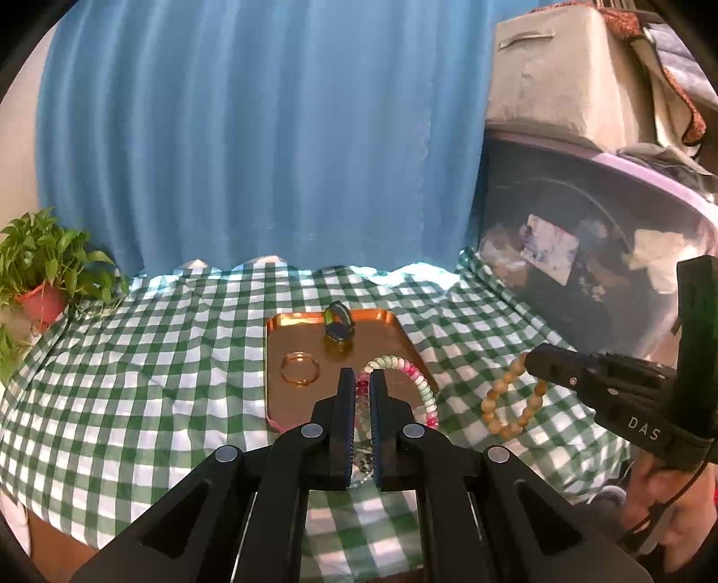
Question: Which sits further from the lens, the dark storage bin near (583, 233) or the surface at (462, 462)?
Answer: The dark storage bin near (583, 233).

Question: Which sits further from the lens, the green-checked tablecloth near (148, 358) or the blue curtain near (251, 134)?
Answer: The blue curtain.

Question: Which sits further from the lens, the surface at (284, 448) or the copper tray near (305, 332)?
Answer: The copper tray near (305, 332).

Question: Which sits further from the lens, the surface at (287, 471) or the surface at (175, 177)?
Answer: The surface at (175, 177).

